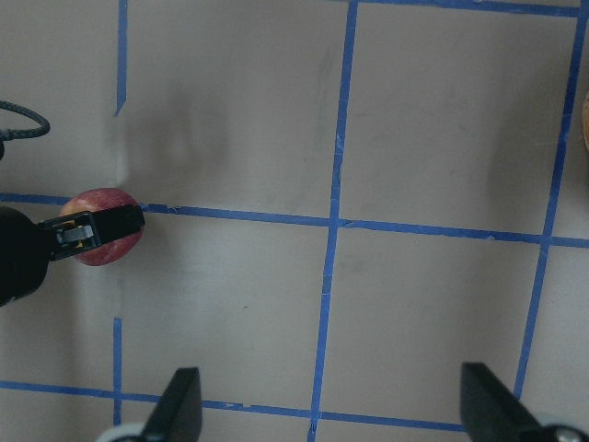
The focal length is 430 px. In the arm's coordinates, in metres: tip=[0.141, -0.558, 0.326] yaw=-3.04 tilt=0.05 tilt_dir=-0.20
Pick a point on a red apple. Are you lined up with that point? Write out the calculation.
Red apple: at (95, 200)
Spot straight below the gripper: (320, 243)
Offset right in the picture ≈ -0.230 m
Offset up in the picture ≈ 0.057 m
Picture right, in the arm's axes = (cos(yaw), sin(yaw)) = (cos(-3.04), sin(-3.04)) = (-0.995, -0.101)
Picture up, in the arm's axes = (-sin(yaw), cos(yaw)) = (0.101, -0.995)
Move = offset right × picture right + offset up × picture up = -0.230 × (-0.995, -0.101) + 0.057 × (0.101, -0.995) = (0.235, -0.033) m
New position = tip + move = (0.141, -0.558) + (0.235, -0.033) = (0.376, -0.591) m
Length of the move = √(0.235² + (-0.033)²) = 0.237 m
Lined up (within 0.02 m)? 0.237 ≥ 0.02, so no
